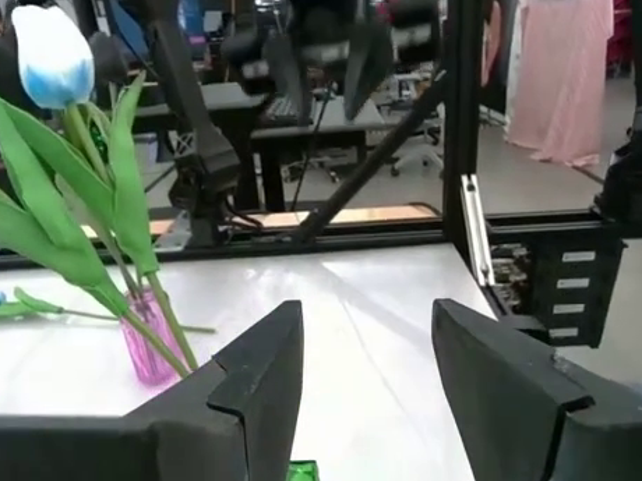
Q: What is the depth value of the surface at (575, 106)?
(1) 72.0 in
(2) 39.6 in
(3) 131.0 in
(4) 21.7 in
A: 3
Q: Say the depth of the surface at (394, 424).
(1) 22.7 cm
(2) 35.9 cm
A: 2
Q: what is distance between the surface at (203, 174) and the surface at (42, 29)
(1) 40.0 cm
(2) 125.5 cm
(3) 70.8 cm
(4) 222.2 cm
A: 1
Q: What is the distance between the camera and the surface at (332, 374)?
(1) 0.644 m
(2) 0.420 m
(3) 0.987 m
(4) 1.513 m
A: 2
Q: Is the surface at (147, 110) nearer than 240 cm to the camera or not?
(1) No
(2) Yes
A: 2
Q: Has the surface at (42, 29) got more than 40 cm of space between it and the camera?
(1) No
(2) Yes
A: 1
